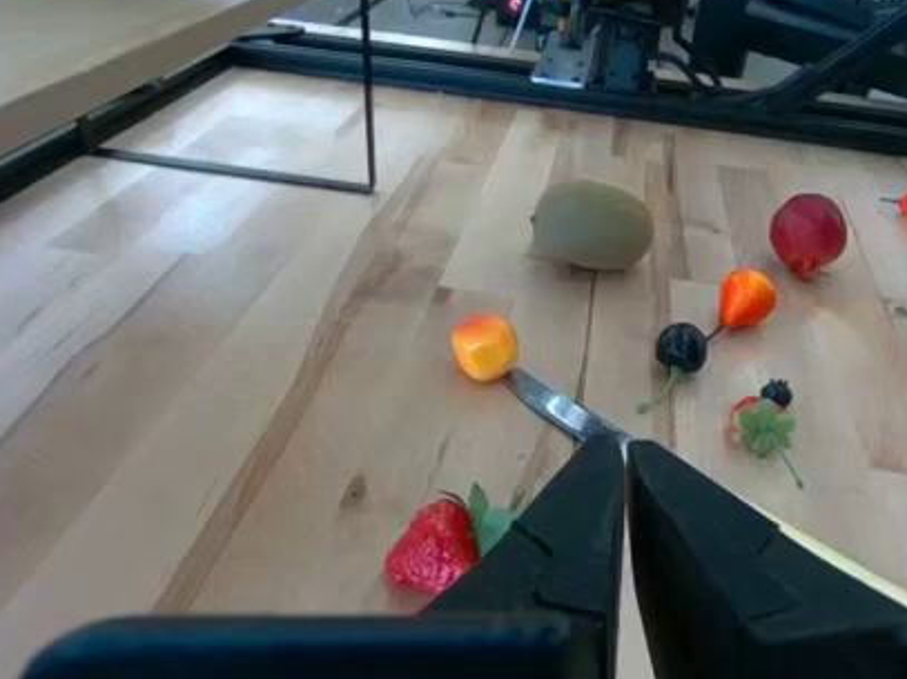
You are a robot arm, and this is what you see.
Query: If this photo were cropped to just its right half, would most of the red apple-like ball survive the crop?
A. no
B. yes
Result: B
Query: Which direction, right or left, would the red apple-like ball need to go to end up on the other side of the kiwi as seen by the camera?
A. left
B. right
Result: A
